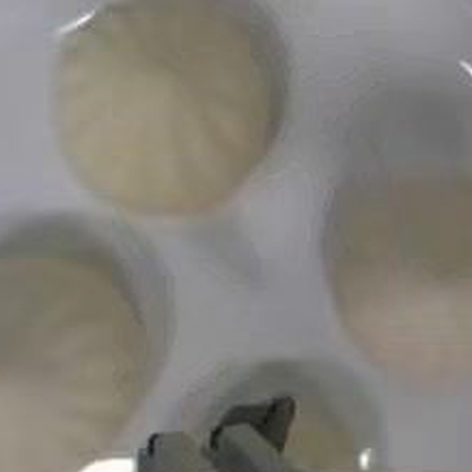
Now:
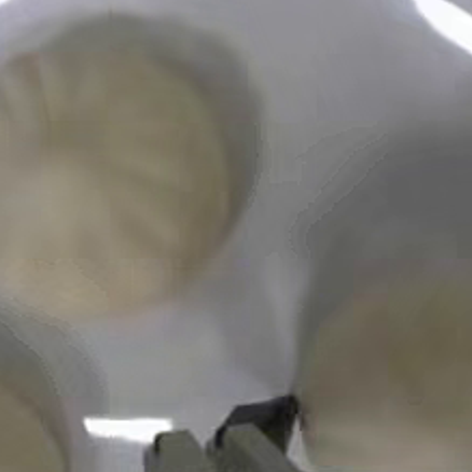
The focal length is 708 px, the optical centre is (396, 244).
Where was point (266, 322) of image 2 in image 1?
[296, 222]
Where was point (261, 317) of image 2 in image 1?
[293, 219]
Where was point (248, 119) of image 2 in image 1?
[280, 64]
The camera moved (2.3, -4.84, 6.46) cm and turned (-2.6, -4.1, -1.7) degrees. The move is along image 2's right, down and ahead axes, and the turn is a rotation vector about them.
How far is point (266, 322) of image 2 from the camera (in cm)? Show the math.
In image 1: (296, 222)
Lens distortion: small
Without the rotation = (296, 222) rotated by (2.6, 4.1, 1.7) degrees = (348, 188)
Disparity in y = 188 − 322 = -134 px
Pixels from centre = 188 − 244 = -56 px
Depth = (focal length × move down − pixels from centre × move ahead) / disparity = (708 × (-4.84) − (-56) × 6.46) / (-134) = (-3426.72 − (-361.76)) / (-134) = -3064.96 / (-134) = 22.9 cm
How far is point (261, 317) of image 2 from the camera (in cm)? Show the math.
In image 1: (293, 219)
Lens distortion: small
Without the rotation = (293, 219) rotated by (2.6, 4.1, 1.7) degrees = (345, 185)
Disparity in y = 185 − 317 = -132 px
Pixels from centre = 185 − 244 = -59 px
Depth = (focal length × move down − pixels from centre × move ahead) / disparity = (708 × (-4.84) − (-59) × 6.46) / (-132) = (-3426.72 − (-381.14)) / (-132) = -3045.58 / (-132) = 23.1 cm
